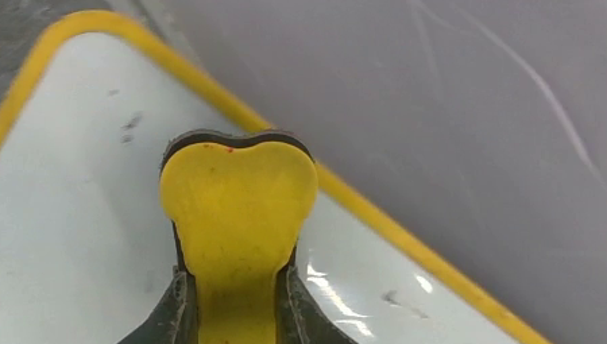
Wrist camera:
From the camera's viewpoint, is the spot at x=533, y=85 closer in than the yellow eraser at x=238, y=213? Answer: no
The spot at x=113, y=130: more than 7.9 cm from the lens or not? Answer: yes
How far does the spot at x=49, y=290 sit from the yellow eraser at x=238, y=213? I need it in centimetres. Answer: The distance is about 8.8 cm.
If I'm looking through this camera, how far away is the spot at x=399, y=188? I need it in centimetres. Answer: Looks like 30.9 cm.
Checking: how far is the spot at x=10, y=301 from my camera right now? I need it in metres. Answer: It's roughly 0.184 m from the lens.
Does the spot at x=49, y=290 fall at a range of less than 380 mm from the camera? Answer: yes
